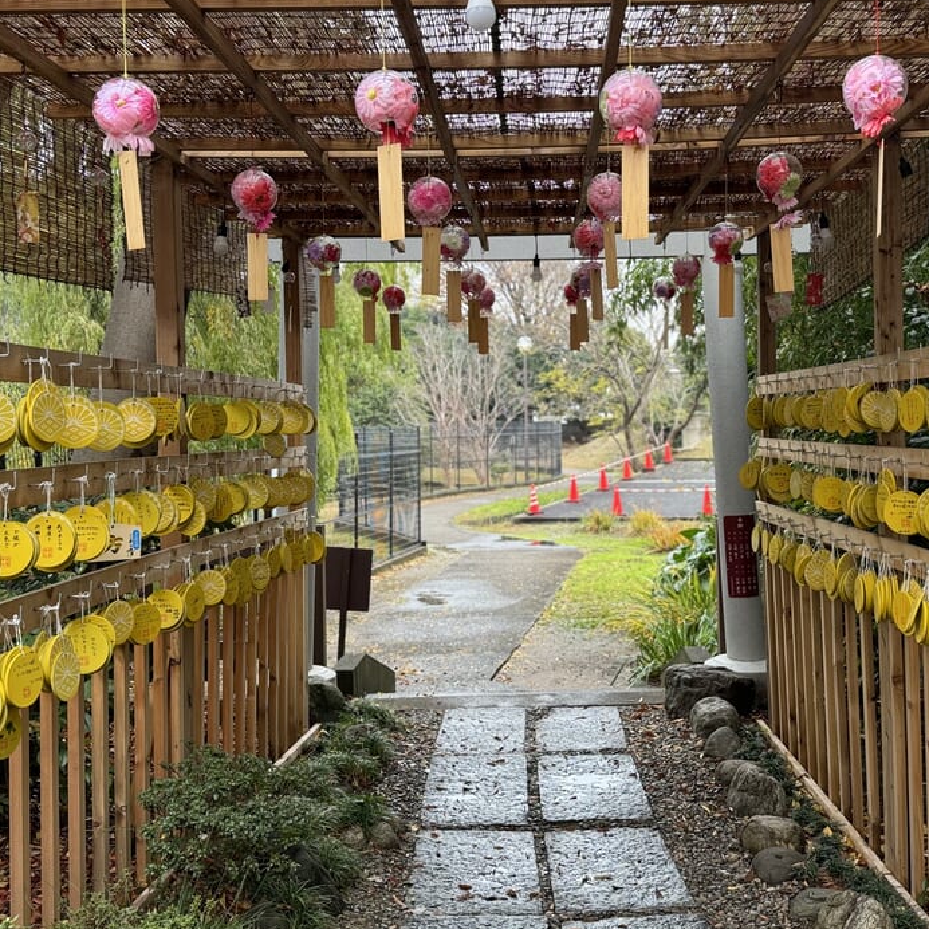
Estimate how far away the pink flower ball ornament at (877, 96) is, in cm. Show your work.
Opposite edges: (874, 54), (874, 139)
True size ≈ 18.3 cm
Size in pixels = 139 - 54 = 85 px
Focal length ≈ 1040 px
Distance from the camera = focal length * true size / size in pixels = 1040 * 18.3 / 85 = 223.9 cm
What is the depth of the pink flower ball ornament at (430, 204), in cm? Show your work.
Opposite edges: (430, 175), (430, 227)
True size ≈ 15.5 cm
Size in pixels = 227 - 175 = 52 px
Distance from the camera = focal length * true size / size in pixels = 1040 * 15.5 / 52 = 310.0 cm
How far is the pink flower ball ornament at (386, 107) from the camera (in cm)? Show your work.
Opposite edges: (386, 69), (386, 143)
True size ≈ 16.0 cm
Size in pixels = 143 - 69 = 74 px
Distance from the camera = focal length * true size / size in pixels = 1040 * 16.0 / 74 = 224.9 cm
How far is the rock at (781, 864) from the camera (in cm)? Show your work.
Opposite edges: (751, 866), (805, 866)
True size ≈ 17.8 cm
Size in pixels = 805 - 751 = 54 px
Distance from the camera = focal length * true size / size in pixels = 1040 * 17.8 / 54 = 342.8 cm
